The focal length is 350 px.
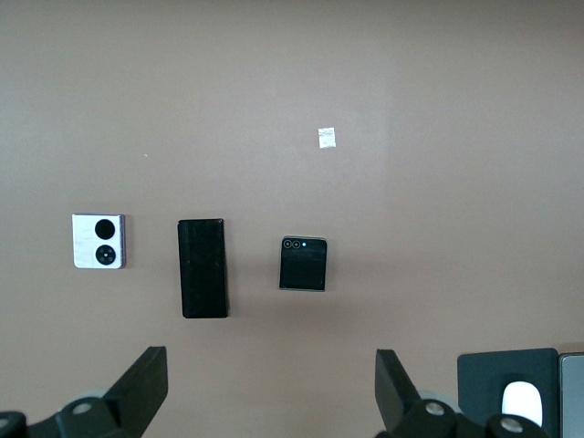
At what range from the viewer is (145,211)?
0.555m

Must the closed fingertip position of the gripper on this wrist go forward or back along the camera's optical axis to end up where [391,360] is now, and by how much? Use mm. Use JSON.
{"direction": "back", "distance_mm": 30}

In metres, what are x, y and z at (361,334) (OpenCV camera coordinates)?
(0.108, 0.180, 0.570)

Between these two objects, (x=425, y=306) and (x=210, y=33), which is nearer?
(x=210, y=33)

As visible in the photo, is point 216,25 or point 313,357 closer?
point 216,25

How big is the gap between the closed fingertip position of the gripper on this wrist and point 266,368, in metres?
0.451

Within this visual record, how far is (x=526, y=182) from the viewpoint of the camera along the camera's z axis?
1.781ft

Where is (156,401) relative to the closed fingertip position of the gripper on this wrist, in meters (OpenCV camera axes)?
(-0.045, 0.009, -0.025)

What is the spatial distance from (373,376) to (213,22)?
60.8 cm

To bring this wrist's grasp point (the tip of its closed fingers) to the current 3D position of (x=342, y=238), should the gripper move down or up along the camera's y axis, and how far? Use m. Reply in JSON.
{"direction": "up", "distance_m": 0.038}

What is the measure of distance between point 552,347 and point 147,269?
66.7 centimetres

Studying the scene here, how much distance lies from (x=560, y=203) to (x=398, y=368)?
22.27 inches

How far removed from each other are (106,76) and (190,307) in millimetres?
378

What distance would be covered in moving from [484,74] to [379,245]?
0.301m

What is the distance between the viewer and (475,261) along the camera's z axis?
55.6 cm

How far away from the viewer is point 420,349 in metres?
0.571

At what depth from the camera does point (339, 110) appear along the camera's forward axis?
535 millimetres

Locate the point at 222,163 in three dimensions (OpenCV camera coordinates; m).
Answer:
(-0.112, -0.091, 0.546)

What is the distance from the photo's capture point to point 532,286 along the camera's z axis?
559 millimetres

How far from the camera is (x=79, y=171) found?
549 millimetres

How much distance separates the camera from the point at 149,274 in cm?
56.6

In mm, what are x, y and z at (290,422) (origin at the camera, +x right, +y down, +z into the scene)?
(-7, 332, 586)

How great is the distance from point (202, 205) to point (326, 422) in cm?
41.2

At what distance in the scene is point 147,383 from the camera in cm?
12.9

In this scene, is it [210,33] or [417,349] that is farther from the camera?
[417,349]
